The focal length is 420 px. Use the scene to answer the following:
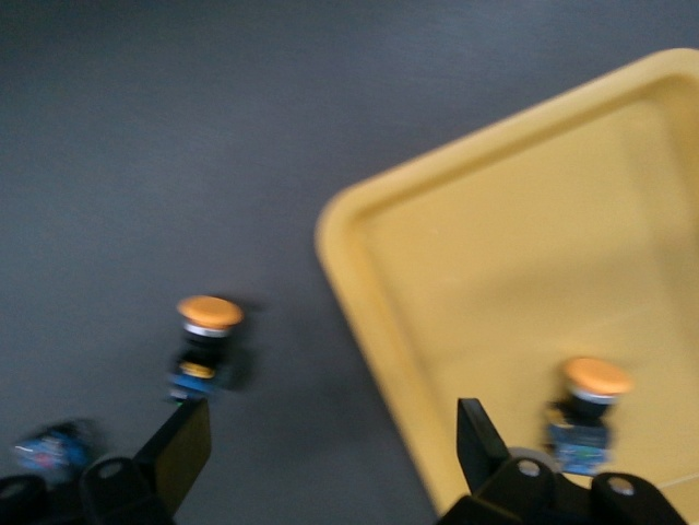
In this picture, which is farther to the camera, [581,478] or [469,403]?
[581,478]

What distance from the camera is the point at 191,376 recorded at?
30.1 centimetres

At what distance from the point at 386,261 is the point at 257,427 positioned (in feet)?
0.571

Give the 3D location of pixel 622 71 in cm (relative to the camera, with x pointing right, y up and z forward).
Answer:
(16.2, 11.6, 25.1)

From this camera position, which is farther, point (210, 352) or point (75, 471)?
point (75, 471)

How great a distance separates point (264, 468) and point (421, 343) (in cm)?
17.2

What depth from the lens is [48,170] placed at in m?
0.309

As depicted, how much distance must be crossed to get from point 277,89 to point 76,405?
30.5cm

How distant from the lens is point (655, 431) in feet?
1.057

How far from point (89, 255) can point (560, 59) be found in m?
0.364

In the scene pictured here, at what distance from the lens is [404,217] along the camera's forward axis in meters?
0.297

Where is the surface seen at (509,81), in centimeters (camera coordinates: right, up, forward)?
(10.4, 12.1, 27.7)

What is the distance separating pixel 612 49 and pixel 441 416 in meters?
0.278

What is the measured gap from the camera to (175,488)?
0.407ft

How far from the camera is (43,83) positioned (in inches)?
11.66

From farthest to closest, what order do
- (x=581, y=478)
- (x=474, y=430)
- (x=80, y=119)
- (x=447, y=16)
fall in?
(x=581, y=478) > (x=80, y=119) > (x=447, y=16) > (x=474, y=430)

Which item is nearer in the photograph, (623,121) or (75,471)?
(623,121)

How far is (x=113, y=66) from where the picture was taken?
29.1 centimetres

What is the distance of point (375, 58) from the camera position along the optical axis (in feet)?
0.917

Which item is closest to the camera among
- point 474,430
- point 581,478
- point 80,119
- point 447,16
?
point 474,430

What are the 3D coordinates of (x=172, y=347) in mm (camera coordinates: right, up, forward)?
(-143, -66, 334)

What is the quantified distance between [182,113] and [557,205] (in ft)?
0.881

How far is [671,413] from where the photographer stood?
12.54 inches
